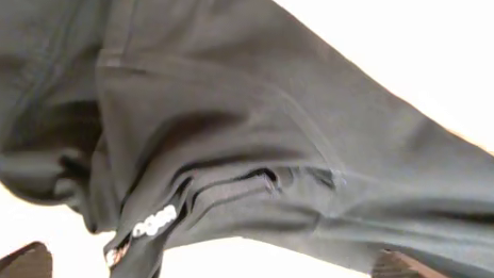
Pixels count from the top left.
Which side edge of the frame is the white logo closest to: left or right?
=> left
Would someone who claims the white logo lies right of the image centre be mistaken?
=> yes
